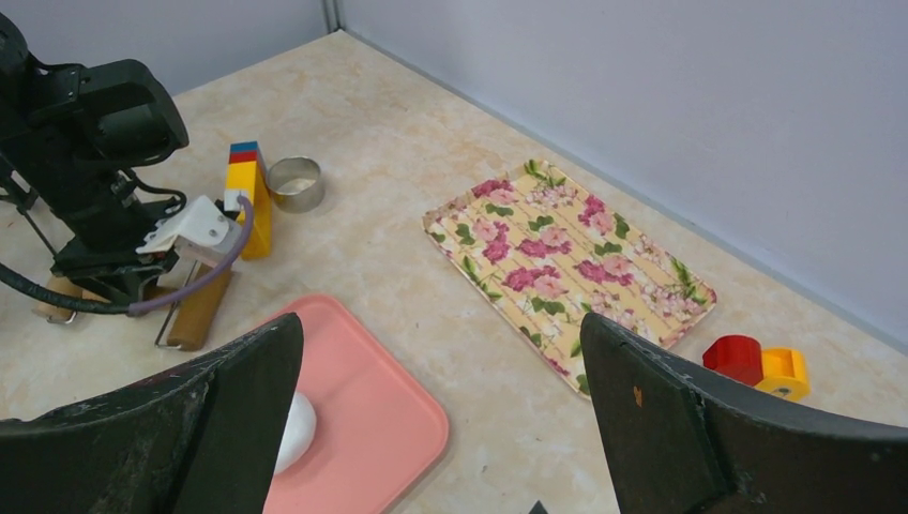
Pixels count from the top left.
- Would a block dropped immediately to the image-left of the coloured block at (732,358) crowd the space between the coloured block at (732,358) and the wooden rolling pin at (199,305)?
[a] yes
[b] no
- a
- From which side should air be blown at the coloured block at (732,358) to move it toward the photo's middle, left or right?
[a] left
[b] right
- b
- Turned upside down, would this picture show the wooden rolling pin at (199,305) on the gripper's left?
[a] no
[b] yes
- a
